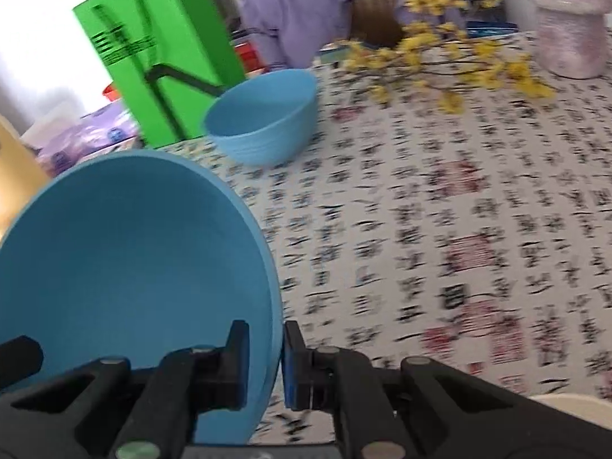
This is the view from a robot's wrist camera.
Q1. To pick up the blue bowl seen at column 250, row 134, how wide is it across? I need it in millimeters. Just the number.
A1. 121

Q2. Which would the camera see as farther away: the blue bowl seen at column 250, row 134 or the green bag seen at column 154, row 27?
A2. green bag

